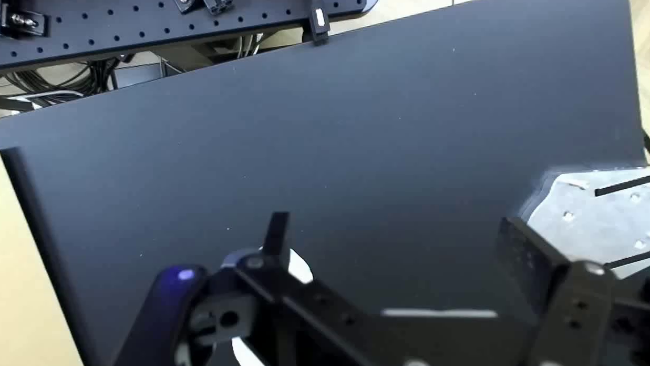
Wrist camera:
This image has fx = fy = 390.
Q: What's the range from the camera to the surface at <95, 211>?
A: around 50.8 cm
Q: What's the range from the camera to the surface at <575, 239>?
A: around 54.9 cm
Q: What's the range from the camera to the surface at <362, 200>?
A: around 54.0 cm
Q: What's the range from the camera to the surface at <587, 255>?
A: around 54.9 cm
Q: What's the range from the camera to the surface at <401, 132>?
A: around 53.3 cm
